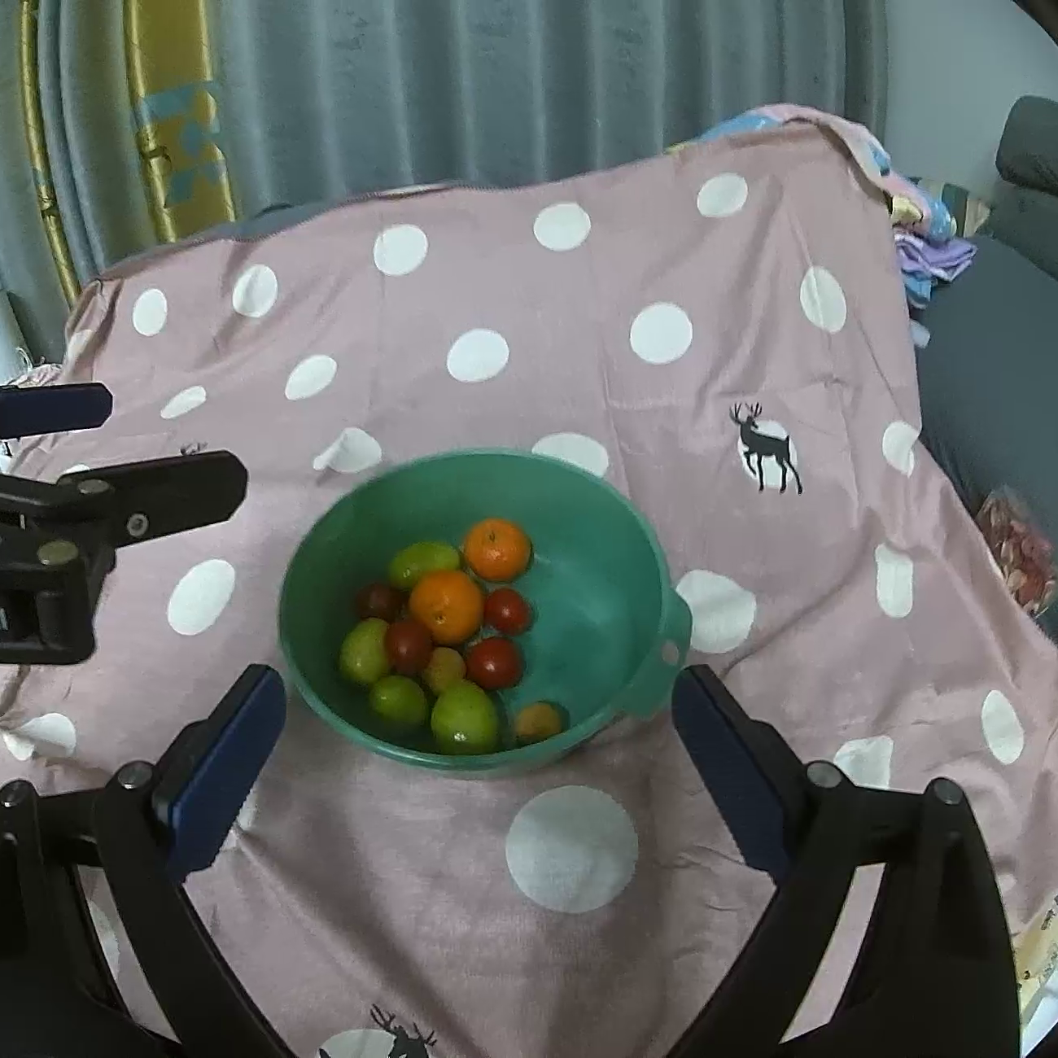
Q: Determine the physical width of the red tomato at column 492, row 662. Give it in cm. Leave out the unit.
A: 3.2
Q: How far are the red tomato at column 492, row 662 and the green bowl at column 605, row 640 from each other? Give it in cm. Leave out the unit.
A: 7.2
